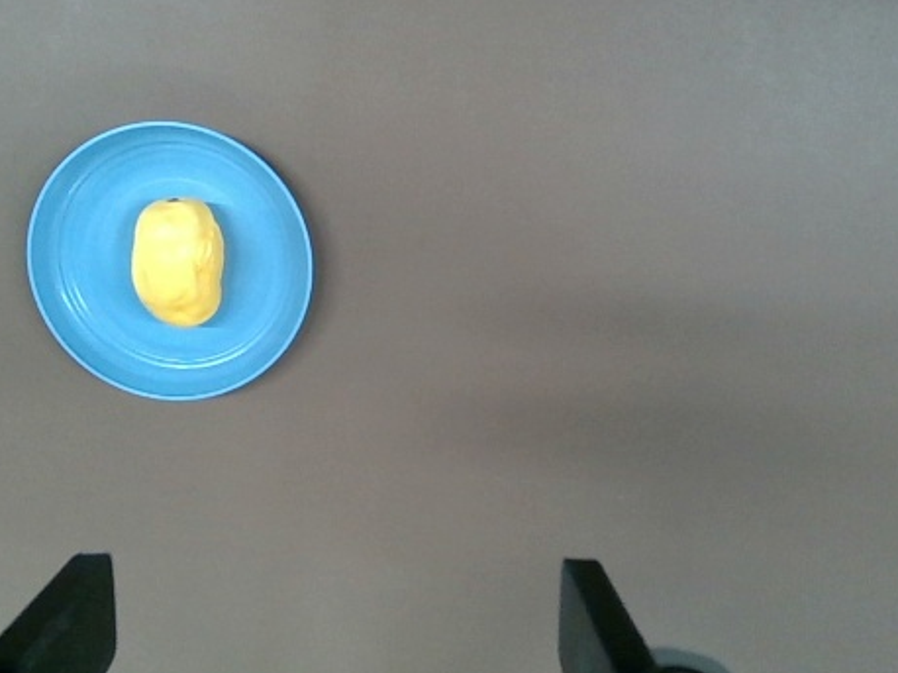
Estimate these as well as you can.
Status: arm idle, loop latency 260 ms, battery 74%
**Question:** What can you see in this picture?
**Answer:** A lumpy yellow object sits on a round blue plate on a plain grey-brown surface, with two dark gripper fingers showing at the bottom edge.

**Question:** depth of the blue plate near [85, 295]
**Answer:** Roughly 21.6 in from the viewpoint.

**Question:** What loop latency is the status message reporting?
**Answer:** The reported loop latency is 260 ms.

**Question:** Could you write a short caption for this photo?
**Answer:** A lumpy yellow item rests on a blue plate as a gripper hovers nearby.

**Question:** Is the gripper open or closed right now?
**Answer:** It's open.

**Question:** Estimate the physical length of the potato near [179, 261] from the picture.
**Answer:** Roughly 3.4 in at its longest.

